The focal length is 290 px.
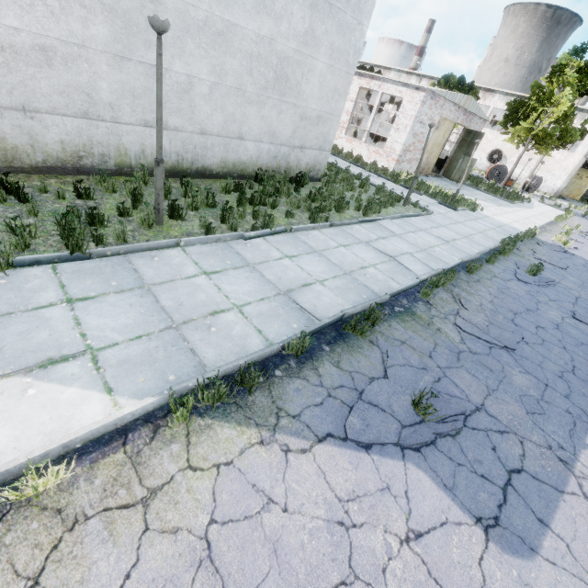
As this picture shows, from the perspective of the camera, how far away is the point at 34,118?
242 inches

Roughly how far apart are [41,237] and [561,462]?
27.7ft

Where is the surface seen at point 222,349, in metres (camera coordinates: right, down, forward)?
(-0.96, 0.75, 3.96)

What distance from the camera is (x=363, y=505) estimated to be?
285 centimetres

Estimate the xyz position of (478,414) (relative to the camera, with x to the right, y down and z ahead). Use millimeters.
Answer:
(2634, 1727, 4203)

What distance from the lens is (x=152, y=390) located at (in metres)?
3.24

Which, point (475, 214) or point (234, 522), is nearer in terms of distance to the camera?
point (234, 522)

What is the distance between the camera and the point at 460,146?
24594mm

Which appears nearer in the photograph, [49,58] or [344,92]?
[49,58]

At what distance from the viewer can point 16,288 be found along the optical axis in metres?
3.90

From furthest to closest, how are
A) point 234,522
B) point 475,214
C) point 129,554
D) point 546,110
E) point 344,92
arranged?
1. point 546,110
2. point 475,214
3. point 344,92
4. point 234,522
5. point 129,554

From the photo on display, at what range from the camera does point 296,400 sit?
11.9 ft

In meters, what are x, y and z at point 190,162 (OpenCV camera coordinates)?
(-3.08, -3.93, 8.77)

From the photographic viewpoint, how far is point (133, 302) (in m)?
4.23

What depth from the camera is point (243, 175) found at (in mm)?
10234

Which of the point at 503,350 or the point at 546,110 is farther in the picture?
the point at 546,110

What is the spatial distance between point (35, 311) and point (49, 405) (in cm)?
146

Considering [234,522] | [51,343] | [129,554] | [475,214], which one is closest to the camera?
[129,554]

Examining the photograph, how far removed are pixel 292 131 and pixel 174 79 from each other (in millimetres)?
4376

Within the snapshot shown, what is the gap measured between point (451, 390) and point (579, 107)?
168ft

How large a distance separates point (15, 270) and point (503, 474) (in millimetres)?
6932

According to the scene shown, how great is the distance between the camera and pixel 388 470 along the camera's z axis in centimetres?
320

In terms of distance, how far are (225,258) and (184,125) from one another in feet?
15.8
